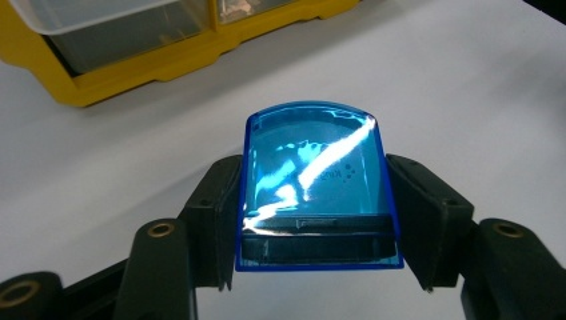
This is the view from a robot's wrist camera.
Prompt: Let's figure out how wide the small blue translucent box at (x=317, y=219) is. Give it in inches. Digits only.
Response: 1.8

